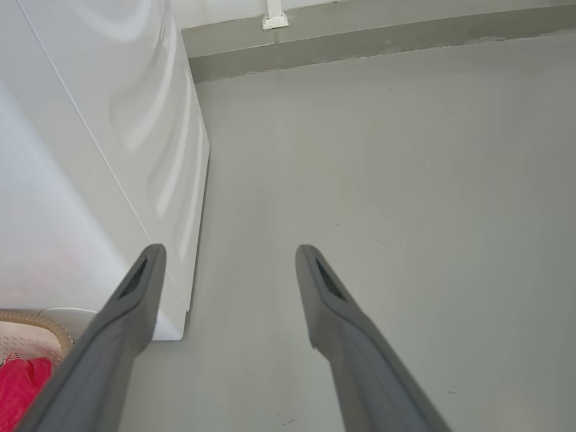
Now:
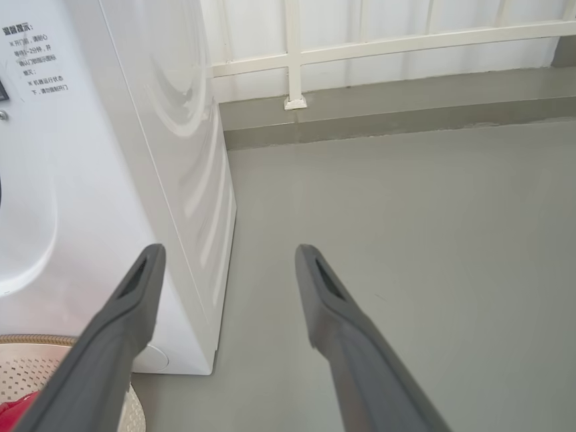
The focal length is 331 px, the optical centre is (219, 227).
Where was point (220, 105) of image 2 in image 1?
[184, 28]
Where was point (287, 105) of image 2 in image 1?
[265, 24]
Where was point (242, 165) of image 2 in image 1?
[215, 98]
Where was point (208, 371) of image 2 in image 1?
[178, 335]
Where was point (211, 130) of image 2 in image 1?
[166, 43]
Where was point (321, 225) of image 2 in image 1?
[306, 162]
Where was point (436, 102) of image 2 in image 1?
[435, 14]
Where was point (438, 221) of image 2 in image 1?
[438, 150]
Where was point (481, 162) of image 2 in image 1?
[485, 82]
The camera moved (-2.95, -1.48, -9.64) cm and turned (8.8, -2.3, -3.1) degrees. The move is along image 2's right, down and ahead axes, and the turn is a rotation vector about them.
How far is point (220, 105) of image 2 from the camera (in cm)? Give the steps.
In image 1: (184, 28)
Lens distortion: small
With the camera's turn undone = (184, 28) rotated by (-8.8, 2.3, 3.1) degrees = (208, 91)
Disparity in y = 91 − 105 = -14 px
Pixels from centre = 91 − 227 = -136 px
Depth = (focal length × move down − pixels from centre × move ahead) ÷ disparity = (331 × (-1.48) − (-136) × (-9.64)) ÷ (-14) = (-489.88 − 1311.04) ÷ (-14) = -1800.92 ÷ (-14) = 128.6 cm
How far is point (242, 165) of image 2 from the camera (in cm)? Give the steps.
In image 1: (215, 98)
Lens distortion: small
With the camera's turn undone = (215, 98) rotated by (-8.8, 2.3, 3.1) degrees = (234, 154)
Disparity in y = 154 − 165 = -11 px
Pixels from centre = 154 − 227 = -73 px
Depth = (focal length × move down − pixels from centre × move ahead) ÷ disparity = (331 × (-1.48) − (-73) × (-9.64)) ÷ (-11) = (-489.88 − 703.72) ÷ (-11) = -1193.6 ÷ (-11) = 108.5 cm
